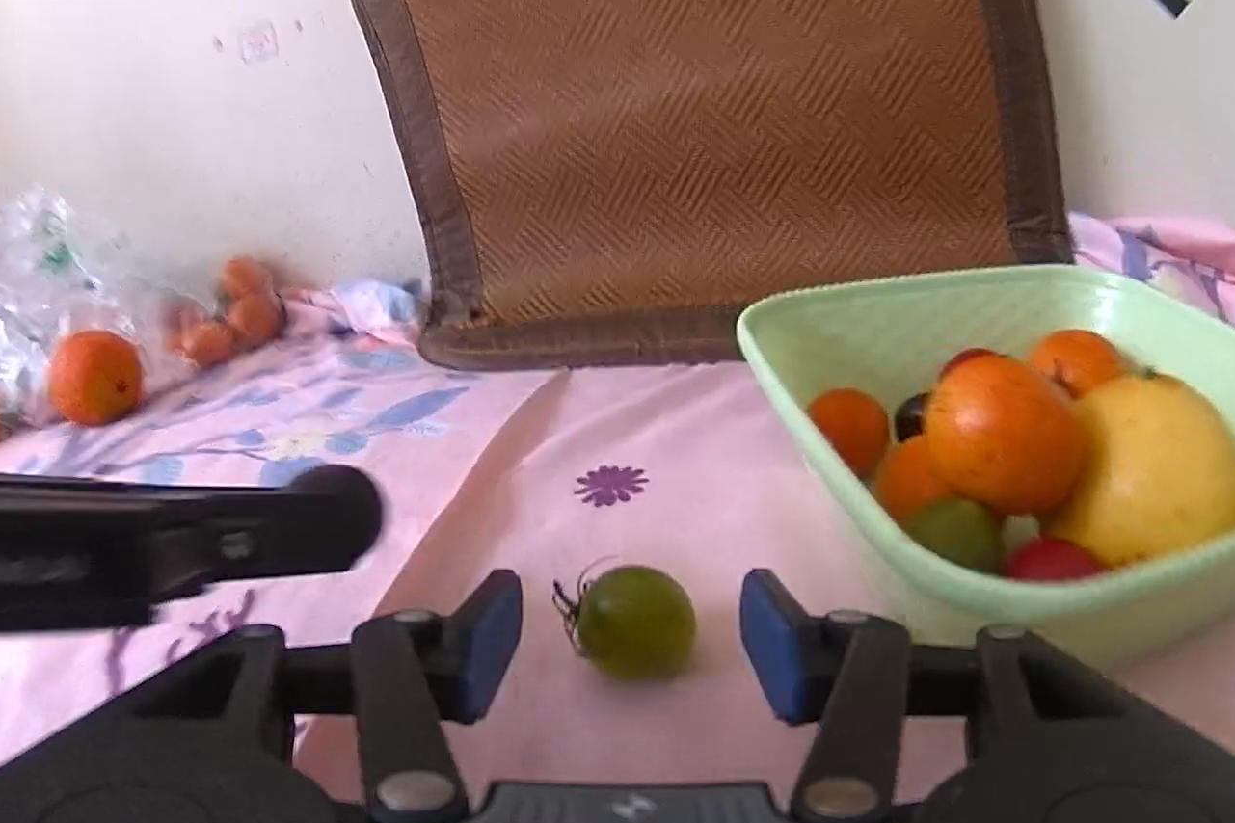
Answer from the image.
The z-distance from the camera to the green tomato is sixteen centimetres.
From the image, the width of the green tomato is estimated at three centimetres.
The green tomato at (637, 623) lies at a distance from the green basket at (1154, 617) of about twelve centimetres.
